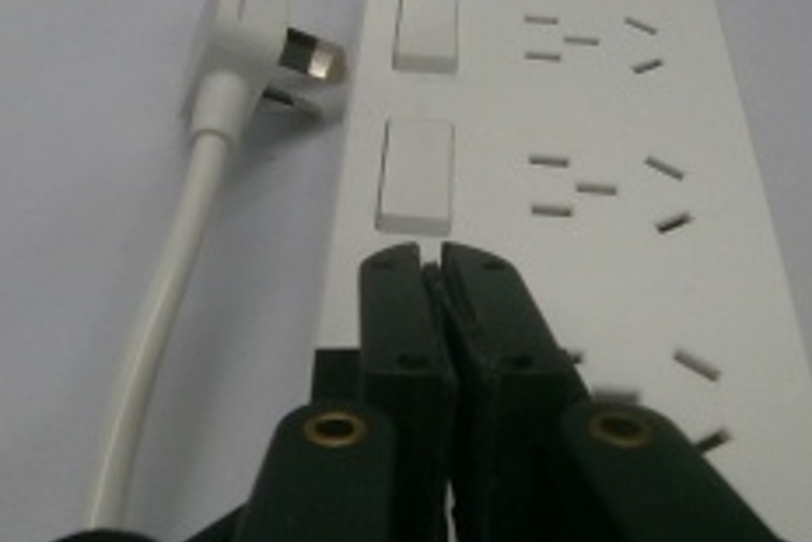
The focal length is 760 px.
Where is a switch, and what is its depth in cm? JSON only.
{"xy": [414, 211], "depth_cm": 14.3}
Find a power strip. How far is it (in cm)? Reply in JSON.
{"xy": [547, 141], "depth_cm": 15.7}
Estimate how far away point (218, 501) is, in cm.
14.0
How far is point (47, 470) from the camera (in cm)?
14.4
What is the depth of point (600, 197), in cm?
14.9
